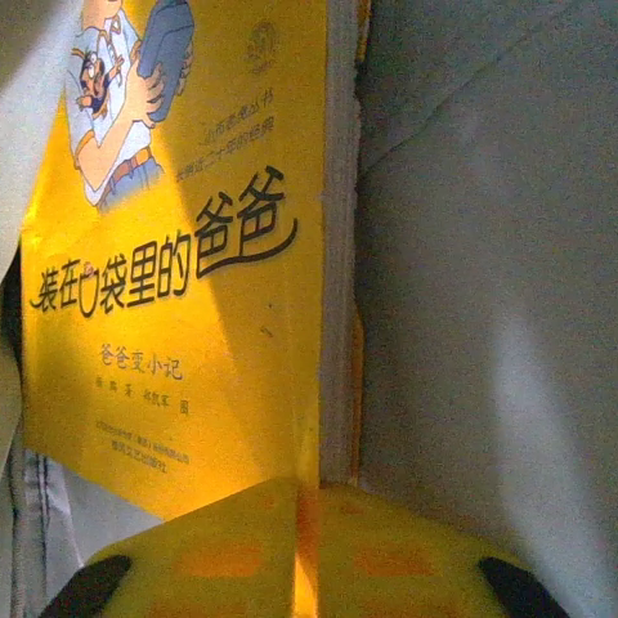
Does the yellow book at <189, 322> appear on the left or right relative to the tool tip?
Left.
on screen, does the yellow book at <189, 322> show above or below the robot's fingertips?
Above.
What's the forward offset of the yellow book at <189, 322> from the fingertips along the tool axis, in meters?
0.035m.
